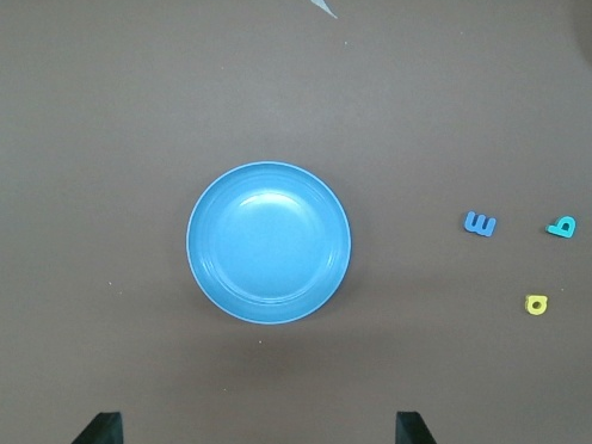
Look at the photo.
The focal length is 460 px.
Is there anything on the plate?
No, it's empty

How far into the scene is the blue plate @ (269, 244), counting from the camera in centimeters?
About 57.4 centimetres.

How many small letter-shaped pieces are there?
Three

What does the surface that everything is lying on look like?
It is a plain, smooth, grey-brown surface with a few tiny specks on it.

